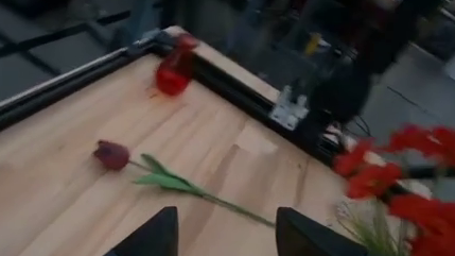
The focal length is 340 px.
Input: Suppose the left side of the image were blacked out. Would the red flower near (x=111, y=153) be hidden?
Output: yes
Input: If the camera panned left, would the red flower near (x=111, y=153)'s distance from the centre of the view grow?
Output: no
